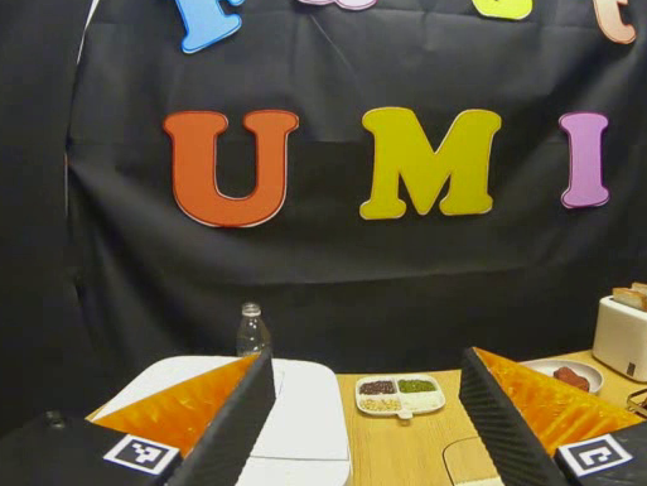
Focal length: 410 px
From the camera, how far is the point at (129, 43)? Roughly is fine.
31in
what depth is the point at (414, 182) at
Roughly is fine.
34in
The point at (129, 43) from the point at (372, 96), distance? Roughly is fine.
25in
